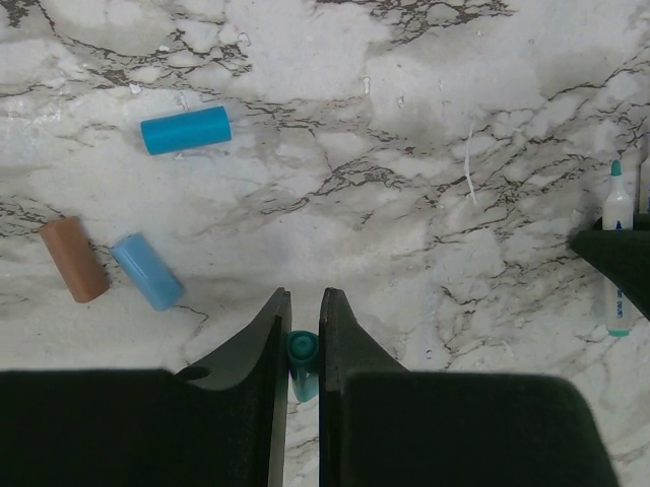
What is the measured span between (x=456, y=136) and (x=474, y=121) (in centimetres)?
1.2

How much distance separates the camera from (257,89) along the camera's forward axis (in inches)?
6.08

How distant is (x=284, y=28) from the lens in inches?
5.97

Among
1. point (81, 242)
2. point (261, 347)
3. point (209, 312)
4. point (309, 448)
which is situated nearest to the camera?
point (261, 347)

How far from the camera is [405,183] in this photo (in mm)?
185

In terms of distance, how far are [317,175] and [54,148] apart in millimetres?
97

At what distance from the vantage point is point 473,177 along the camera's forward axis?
19.6cm

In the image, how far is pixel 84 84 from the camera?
0.137m

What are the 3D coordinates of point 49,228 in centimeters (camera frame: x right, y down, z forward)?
(-9.7, -0.7, 13.6)

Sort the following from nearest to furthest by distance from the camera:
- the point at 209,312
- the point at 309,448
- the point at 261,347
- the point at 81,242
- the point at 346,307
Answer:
1. the point at 261,347
2. the point at 346,307
3. the point at 81,242
4. the point at 209,312
5. the point at 309,448

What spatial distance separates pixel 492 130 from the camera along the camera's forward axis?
19.2cm

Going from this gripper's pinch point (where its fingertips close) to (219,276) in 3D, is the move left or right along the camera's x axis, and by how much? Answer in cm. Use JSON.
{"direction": "left", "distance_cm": 3.9}

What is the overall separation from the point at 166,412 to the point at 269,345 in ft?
0.182

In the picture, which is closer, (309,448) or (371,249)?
(371,249)

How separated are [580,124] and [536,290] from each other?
3.68 inches

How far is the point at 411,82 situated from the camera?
0.173 m

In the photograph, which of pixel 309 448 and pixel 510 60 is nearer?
pixel 510 60

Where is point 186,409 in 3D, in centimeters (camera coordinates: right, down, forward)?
(-1.5, 1.7, 4.2)

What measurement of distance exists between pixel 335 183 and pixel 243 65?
5.9 centimetres

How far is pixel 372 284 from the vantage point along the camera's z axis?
7.64 inches

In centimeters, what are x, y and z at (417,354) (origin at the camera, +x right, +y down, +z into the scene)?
(4.8, 5.7, 21.5)

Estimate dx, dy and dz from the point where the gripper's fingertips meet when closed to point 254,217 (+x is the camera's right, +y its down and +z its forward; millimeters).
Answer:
(-24, -32, 18)

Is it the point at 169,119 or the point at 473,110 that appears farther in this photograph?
the point at 473,110

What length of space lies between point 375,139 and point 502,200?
0.259ft

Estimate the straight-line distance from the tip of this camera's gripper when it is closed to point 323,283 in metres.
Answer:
0.037

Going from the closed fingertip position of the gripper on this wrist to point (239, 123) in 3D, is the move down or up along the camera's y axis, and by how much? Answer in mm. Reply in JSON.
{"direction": "up", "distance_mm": 68}

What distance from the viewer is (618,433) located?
0.295 m
